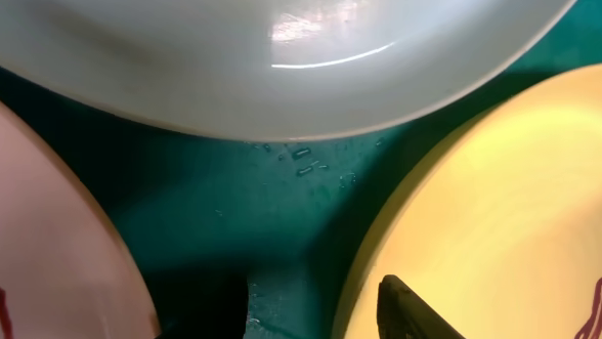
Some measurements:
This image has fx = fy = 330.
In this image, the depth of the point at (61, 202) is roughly 7.5 cm.
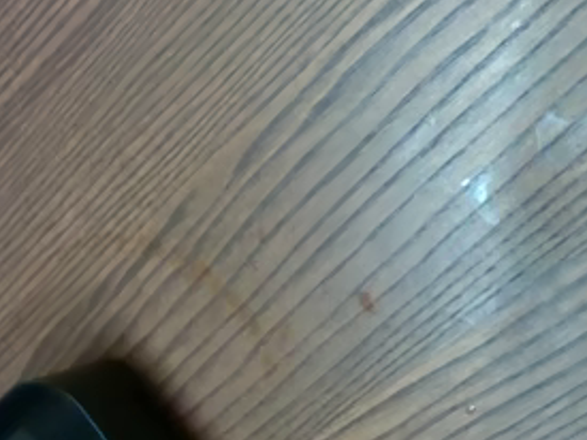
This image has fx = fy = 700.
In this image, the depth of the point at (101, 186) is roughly 33.5 cm.
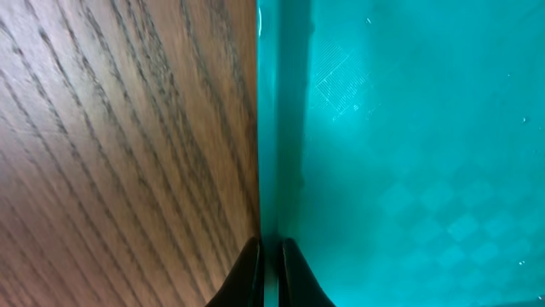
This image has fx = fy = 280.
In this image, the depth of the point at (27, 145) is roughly 8.2 cm.
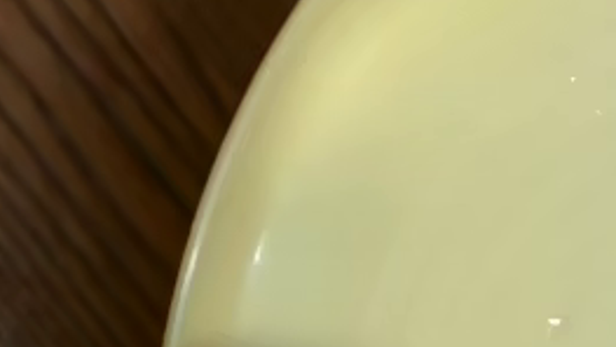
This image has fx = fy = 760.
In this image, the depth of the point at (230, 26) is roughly 14.4 cm.
